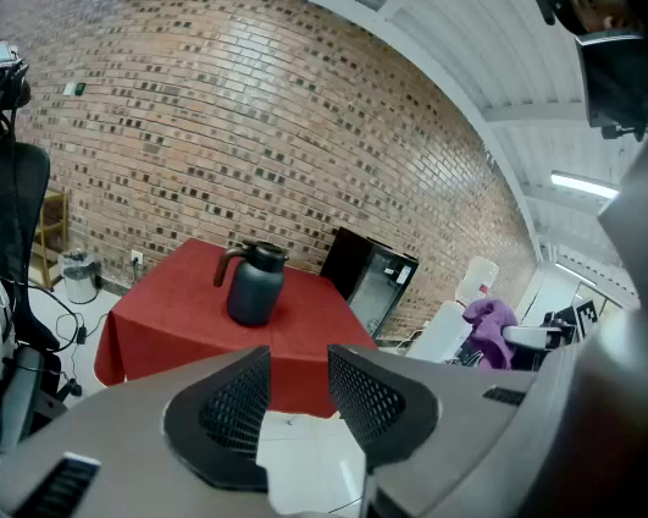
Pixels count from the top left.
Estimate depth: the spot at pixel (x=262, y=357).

93 millimeters.

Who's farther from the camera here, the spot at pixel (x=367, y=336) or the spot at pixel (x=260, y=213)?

The spot at pixel (x=260, y=213) is the farther one.

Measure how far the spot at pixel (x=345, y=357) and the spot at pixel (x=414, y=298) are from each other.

I'd say 2058 millimeters.

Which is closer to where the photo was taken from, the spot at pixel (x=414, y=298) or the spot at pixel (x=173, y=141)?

I'd say the spot at pixel (x=173, y=141).

